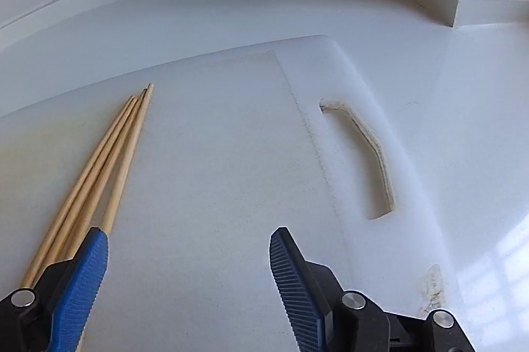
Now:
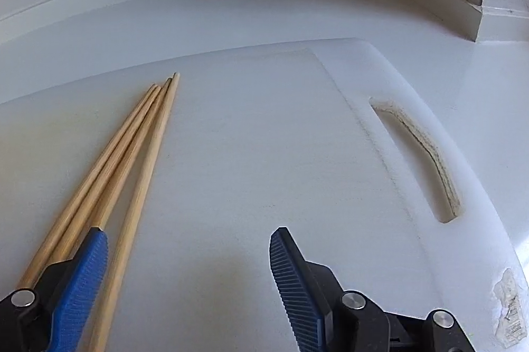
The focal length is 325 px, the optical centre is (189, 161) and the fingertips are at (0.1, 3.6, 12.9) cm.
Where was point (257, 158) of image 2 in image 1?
[213, 163]
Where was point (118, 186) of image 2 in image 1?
[100, 190]
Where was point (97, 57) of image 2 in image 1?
[88, 64]
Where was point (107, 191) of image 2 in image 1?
[91, 194]
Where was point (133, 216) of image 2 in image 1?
[109, 216]
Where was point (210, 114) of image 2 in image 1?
[177, 122]
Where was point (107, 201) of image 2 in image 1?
[91, 203]
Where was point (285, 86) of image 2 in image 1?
[244, 92]
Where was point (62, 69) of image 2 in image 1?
[59, 76]
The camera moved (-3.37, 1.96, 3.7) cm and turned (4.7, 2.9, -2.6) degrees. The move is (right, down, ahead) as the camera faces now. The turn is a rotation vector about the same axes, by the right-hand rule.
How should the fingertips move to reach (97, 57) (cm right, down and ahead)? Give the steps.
Match in image 1: (88, 64)
Lens distortion: small
Corrected for the turn = (88, 64) rotated by (-4.7, -2.9, 2.6) degrees = (76, 86)
Shift in y = 86 - 57 = 29 px
Pixels from centre = 86 - 161 = -75 px
Depth = (focal length · move down - pixels from centre · move ahead) / shift = (325 · 1.96 - (-75) · 3.7) / 29 = (637 - (-277.5)) / 29 = 914.5 / 29 = 31.5 cm
Right of the camera ≈ -9.5 cm
Down from the camera ≈ -10.8 cm
From the fingertips = (right, down, depth) - fingertips = (-9.5, -10.8, 31.5) - (0.1, 3.6, 12.9) = (-9.6, -14.4, 18.6) cm
Between the fingers? no
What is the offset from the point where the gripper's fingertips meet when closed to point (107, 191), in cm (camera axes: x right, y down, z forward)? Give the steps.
Match in image 1: (91, 194)
Lens distortion: small
Corrected for the turn = (91, 194) rotated by (-4.7, -2.9, 2.6) degrees = (69, 217)
Shift in x = 69 - 107 = -38 px
Pixels from centre = 69 - 189 = -120 px
Depth = (focal length · move right - pixels from centre · move ahead) / shift = (325 · (-3.37) - (-120) · 3.7) / (-38) = (-1095.25 - (-444)) / (-38) = -651.25 / (-38) = 17.1 cm
Right of the camera = (x - centre x) · depth / focal length = (107 - 189) · 17.1 / 325 = -4.3 cm
Down from the camera = (y - centre y) · depth / focal length = (191 - 161) · 17.1 / 325 = 1.6 cm
From the fingertips = (right, down, depth) - fingertips = (-4.3, 1.6, 17.1) - (0.1, 3.6, 12.9) = (-4.4, -2.0, 4.2) cm
Between the fingers? no
